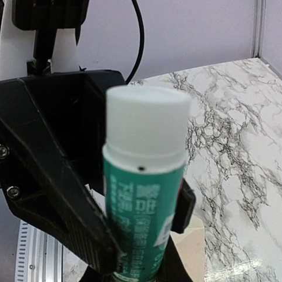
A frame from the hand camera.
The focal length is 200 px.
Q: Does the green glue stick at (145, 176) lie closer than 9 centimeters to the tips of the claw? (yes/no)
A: yes
